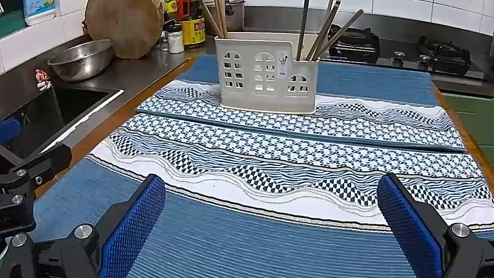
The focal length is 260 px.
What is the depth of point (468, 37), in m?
1.074
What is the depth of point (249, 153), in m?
0.407
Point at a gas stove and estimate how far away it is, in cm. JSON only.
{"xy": [420, 57], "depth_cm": 86.9}
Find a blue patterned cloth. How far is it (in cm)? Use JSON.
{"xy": [270, 273], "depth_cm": 22.9}
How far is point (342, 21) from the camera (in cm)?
121.7
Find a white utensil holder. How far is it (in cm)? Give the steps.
Location: (267, 79)
Edge pixels: (217, 71), (317, 79)
Apparent span = √((317 − 217)² + (79 − 71)²) = 100 px
True span ≈ 19.1 cm
Distance from the camera = focal length × true span ÷ apparent span = 260 × 19.1 ÷ 100 = 49.7 cm
